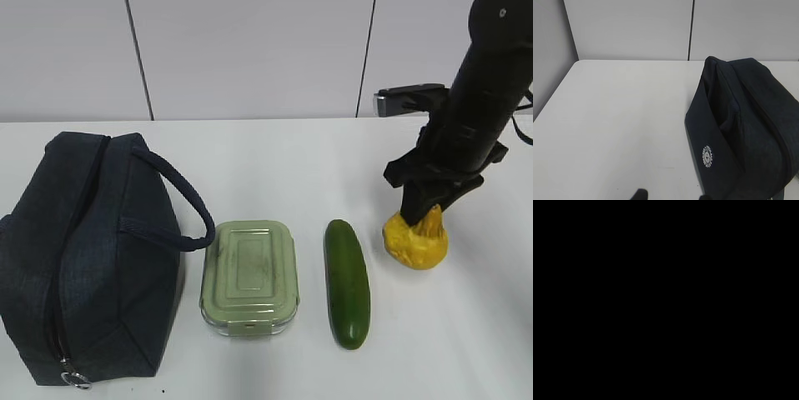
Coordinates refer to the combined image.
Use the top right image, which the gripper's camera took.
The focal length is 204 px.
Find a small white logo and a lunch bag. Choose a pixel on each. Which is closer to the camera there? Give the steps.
Small white logo: at (708, 156), depth ≈ 33.8 cm
Lunch bag: at (745, 129), depth ≈ 26.8 cm
Comparison: 26.8 < 33.8
Closer: lunch bag
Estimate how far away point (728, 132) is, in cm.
29.5
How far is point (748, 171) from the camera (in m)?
0.262
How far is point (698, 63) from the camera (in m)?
0.640
